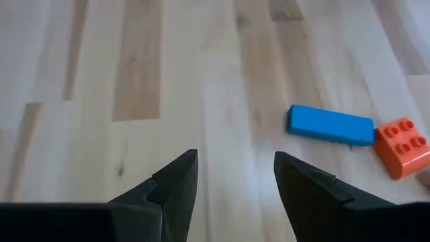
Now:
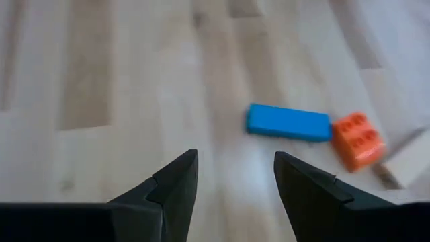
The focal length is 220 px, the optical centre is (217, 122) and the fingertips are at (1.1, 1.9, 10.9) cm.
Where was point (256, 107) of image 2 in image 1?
[297, 108]
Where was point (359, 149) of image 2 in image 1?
[404, 156]
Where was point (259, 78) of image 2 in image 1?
[301, 81]
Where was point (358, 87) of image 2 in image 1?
[405, 93]
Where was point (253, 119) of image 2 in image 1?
[294, 120]
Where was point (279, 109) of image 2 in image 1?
[320, 111]
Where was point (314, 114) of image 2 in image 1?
[357, 118]
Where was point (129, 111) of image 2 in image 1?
[175, 107]
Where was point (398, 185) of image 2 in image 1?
out of view
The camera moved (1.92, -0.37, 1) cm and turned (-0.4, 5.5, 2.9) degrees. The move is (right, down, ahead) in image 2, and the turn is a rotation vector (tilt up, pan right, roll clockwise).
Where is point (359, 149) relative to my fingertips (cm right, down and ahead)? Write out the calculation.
Match in image 1: (404, 156)
Lens distortion: small, but the point shifts too little to triangulate reliably
Estimated depth ≈ 18.8 cm
Right of the camera ≈ 12.3 cm
Down from the camera ≈ 2.4 cm
From the fingertips = (right, down, depth) − fingertips = (12.3, 2.4, 18.8) − (1.1, 1.9, 10.9) = (11.2, 0.5, 7.9) cm
Would the fingertips close on that exact spot? no
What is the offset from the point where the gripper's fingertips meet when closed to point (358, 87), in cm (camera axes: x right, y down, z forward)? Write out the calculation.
Match in image 1: (405, 93)
Lens distortion: small
Without the rotation = (405, 93) rotated by (0.4, -5.5, -2.9) degrees = (370, 85)
Disparity in x = 370 − 358 = 12 px
Pixels from centre = 370 − 217 = 153 px
Depth = (focal length × move right − pixels from centre × move ahead) ÷ disparity = (220 × 1.92 − 153 × 1) ÷ 12 = (422.4 − 153) ÷ 12 = 269.4 ÷ 12 = 22.4 cm
Right of the camera = (x − centre x) × depth ÷ focal length = (358 − 217) × 22.4 ÷ 220 = 14.4 cm
Down from the camera = (y − centre y) × depth ÷ focal length = (87 − 122) × 22.4 ÷ 220 = -3.6 cm
From the fingertips = (right, down, depth) − fingertips = (14.4, -3.6, 22.4) − (1.1, 1.9, 10.9) = (13.3, -5.5, 11.5) cm
Would the fingertips close on that exact spot? no
